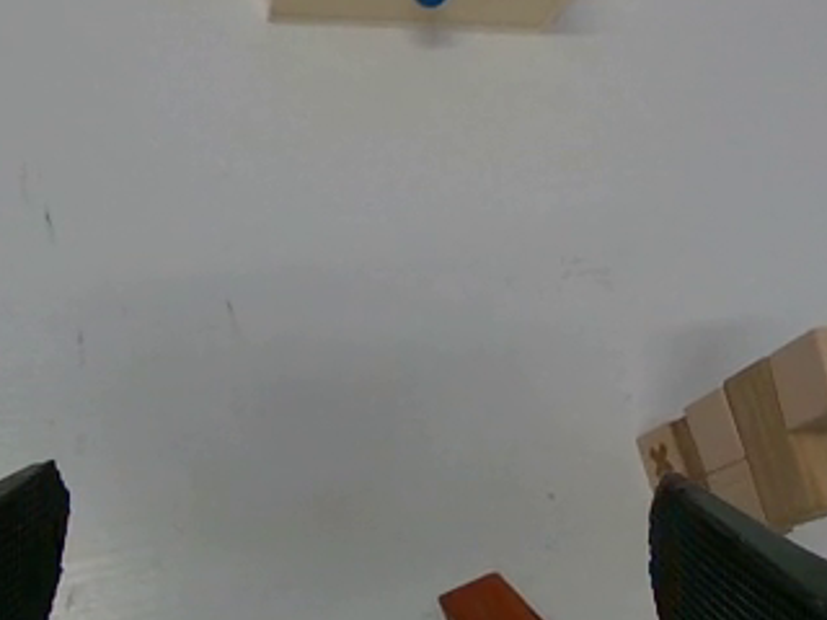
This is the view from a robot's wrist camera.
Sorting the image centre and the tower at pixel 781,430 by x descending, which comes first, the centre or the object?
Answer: the object
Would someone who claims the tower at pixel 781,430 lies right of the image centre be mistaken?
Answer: no
